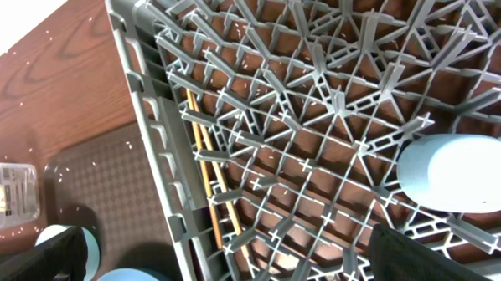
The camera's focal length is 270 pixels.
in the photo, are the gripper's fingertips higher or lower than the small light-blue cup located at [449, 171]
In the photo, the gripper's fingertips appear lower than the small light-blue cup located at [449, 171].
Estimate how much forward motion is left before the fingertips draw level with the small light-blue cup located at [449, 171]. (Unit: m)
0.106 meters.
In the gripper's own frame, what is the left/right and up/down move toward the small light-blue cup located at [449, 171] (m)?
Go 0.163 meters to the right and 0.027 meters down.
